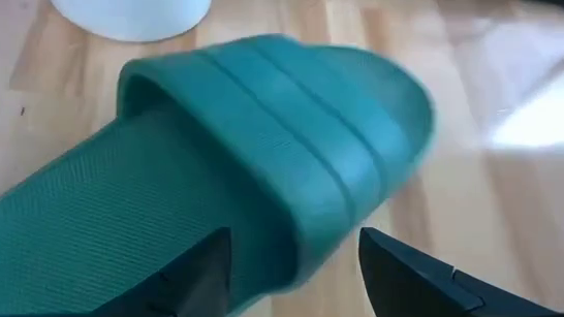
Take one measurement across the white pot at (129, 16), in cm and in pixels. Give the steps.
Real span ~ 7.6 cm
Edge pixels: (70, 21), (199, 21)
Apparent span = 199 - 70 = 129 px
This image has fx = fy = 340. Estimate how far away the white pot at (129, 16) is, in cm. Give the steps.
Depth = focal length * real span / apparent span = 340 * 7.6 / 129 = 20.0 cm
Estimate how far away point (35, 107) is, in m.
0.172
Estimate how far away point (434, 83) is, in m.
0.233
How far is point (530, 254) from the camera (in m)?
0.186
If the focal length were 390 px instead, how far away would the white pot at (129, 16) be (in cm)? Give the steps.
Depth = focal length * real span / apparent span = 390 * 7.6 / 129 = 23.0 cm
